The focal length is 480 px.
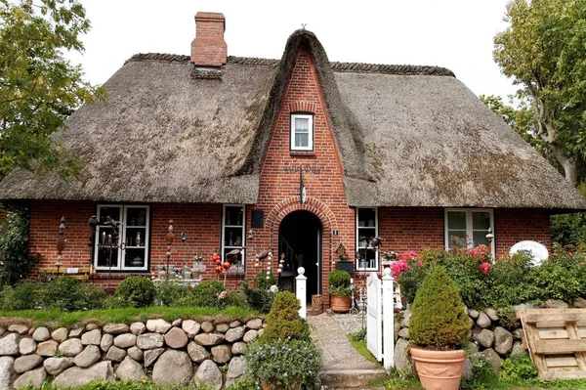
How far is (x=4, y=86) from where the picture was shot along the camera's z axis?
7.63 metres

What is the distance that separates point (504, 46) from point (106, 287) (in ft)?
65.6

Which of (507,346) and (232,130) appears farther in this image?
(232,130)

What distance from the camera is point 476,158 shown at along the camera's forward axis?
12.7 meters

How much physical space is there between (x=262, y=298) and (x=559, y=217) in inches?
546

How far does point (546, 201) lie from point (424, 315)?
297 inches

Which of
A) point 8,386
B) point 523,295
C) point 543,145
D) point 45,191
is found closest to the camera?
point 8,386

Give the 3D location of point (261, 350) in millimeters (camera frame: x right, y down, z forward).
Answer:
(-382, 1870, 5785)

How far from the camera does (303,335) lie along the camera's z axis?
6.07m

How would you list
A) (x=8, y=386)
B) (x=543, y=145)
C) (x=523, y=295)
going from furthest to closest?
(x=543, y=145)
(x=523, y=295)
(x=8, y=386)

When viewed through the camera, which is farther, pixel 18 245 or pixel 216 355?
pixel 18 245

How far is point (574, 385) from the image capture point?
6.43 meters

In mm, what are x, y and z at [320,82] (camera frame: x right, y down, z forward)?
(704, -2839, 12141)

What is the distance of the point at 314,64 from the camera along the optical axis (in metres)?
12.2

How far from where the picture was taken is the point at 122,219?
11.8m

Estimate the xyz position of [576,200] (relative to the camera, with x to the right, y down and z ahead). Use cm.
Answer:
(711, 15, 1203)

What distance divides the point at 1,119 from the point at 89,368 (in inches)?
187

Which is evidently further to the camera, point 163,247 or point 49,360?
point 163,247

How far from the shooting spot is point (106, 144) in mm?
11992

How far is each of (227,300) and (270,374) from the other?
1807mm

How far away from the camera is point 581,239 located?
15336mm

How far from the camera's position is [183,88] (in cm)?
1393

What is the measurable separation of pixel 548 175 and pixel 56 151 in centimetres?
1161
